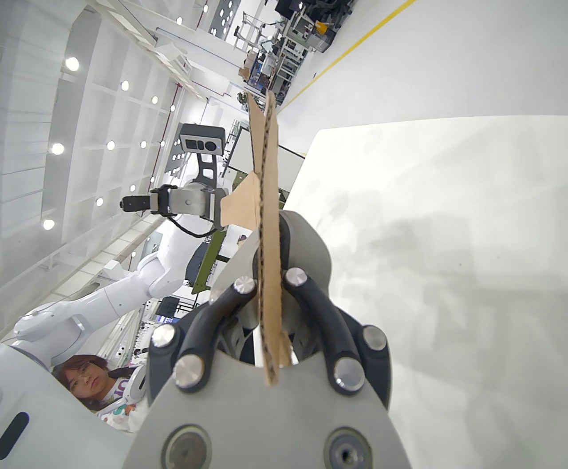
Operator: camera to the surface at (429, 17) distance pls
Give it in millimeters.
Robot: 1173
Operator: Now determine: the surface at (118, 132) or the surface at (124, 439), which is farther from the camera?
Robot: surface at (118, 132)
Operator: Which object lies further away from the lens, the surface at (427, 70) or the surface at (100, 47)?
Robot: surface at (100, 47)
Operator: Which is further into the scene, the surface at (366, 370) or the surface at (114, 252)?
Robot: surface at (114, 252)
